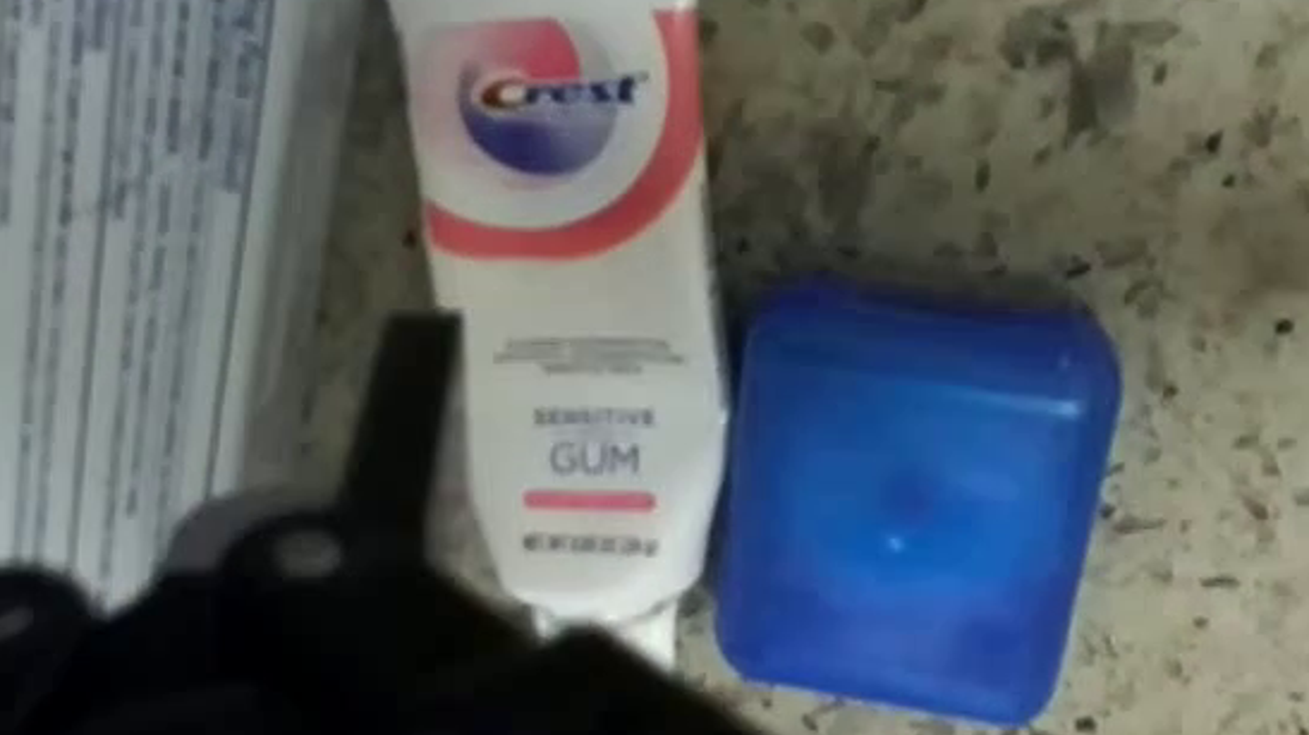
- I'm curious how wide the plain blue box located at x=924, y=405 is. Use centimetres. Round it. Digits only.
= 4
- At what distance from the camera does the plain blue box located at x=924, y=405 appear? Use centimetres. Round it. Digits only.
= 19
